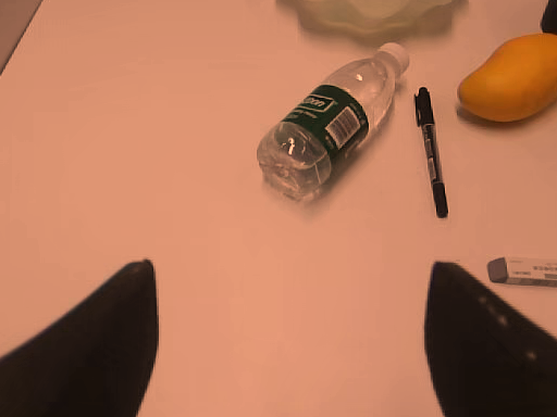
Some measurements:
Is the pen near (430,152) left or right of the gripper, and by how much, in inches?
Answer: right: 4.8
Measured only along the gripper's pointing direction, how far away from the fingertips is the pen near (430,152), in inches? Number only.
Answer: 12.5
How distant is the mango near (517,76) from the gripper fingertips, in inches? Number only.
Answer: 15.3
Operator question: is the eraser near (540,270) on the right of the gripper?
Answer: Yep
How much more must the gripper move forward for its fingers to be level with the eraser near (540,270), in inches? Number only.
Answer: 8.6
